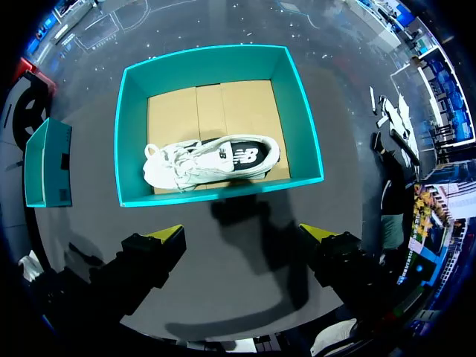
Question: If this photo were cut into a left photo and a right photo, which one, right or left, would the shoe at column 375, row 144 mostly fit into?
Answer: Right

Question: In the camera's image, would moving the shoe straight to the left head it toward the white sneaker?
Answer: Yes

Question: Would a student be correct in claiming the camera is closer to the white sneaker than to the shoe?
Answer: Yes

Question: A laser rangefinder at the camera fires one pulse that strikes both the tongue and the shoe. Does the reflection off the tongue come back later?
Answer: No

